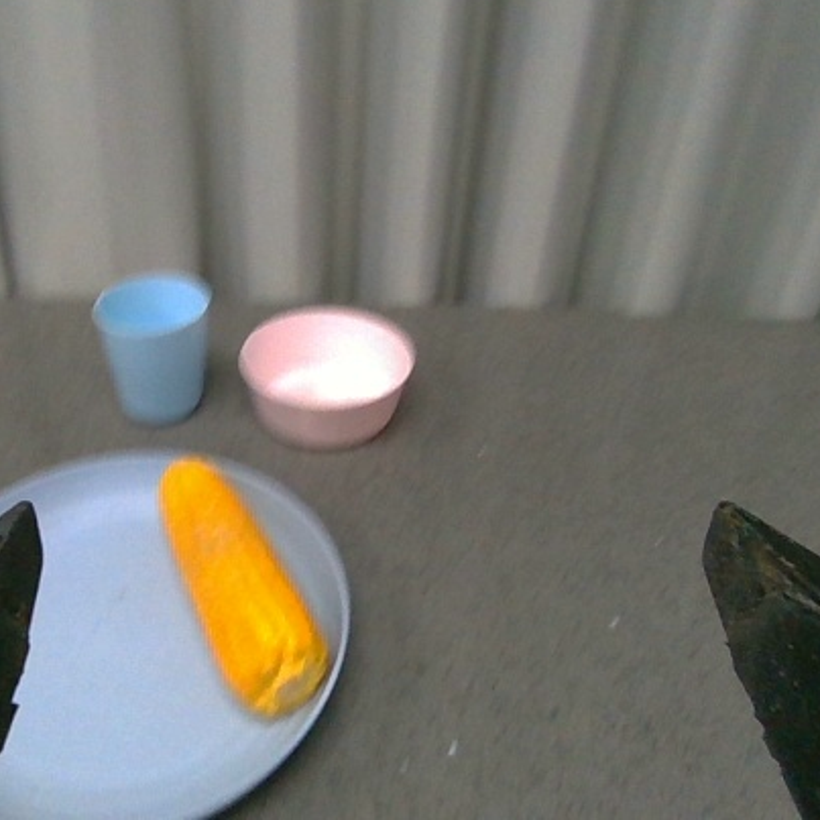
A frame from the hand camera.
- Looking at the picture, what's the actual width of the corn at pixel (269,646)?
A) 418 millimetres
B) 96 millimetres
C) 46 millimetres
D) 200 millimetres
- C
